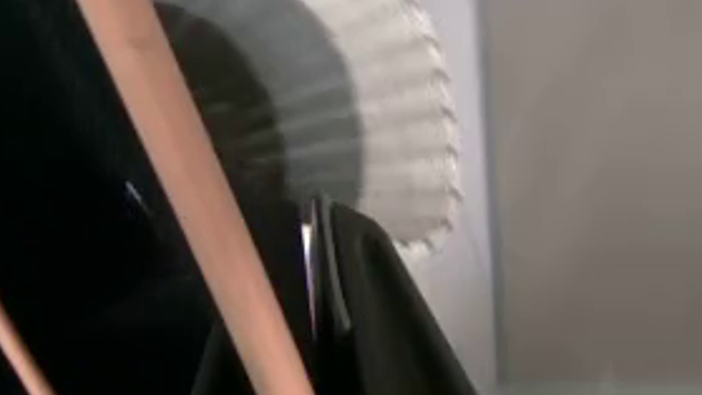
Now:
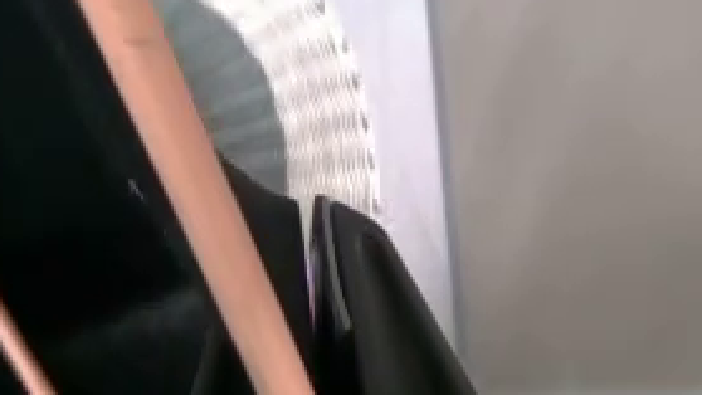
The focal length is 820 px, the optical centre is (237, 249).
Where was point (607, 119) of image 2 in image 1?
[650, 124]
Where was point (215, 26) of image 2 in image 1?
[301, 19]
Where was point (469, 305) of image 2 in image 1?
[505, 297]
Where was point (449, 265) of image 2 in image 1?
[487, 258]
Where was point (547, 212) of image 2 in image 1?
[587, 211]
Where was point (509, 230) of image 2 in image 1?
[549, 226]
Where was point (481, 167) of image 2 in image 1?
[523, 165]
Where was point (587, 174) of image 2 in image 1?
[628, 176]
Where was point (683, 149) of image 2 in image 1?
out of view
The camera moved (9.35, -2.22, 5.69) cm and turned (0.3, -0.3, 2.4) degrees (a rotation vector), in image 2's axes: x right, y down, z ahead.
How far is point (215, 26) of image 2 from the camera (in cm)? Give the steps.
Same point in image 1: (301, 19)
Lens distortion: small
Corrected for the turn = (301, 19) rotated by (-0.3, 0.3, -2.4) degrees = (296, 21)
Parallax in x = 296 - 215 = 81 px
Pixels from centre = 296 - 237 = 59 px
Depth = (focal length * move right - pixels from centre * move ahead) / parallax = (820 * 9.35 - 59 * 5.69) / 81 = (7667 - 335.71) / 81 = 7331.29 / 81 = 90.5 cm
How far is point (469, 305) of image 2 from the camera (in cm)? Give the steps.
Same point in image 1: (505, 297)
Lens distortion: small
Corrected for the turn = (505, 297) rotated by (-0.3, 0.3, -2.4) degrees = (512, 290)
Parallax in x = 512 - 469 = 43 px
Pixels from centre = 512 - 237 = 275 px
Depth = (focal length * move right - pixels from centre * move ahead) / parallax = (820 * 9.35 - 275 * 5.69) / 43 = (7667 - 1564.75) / 43 = 6102.25 / 43 = 141.9 cm
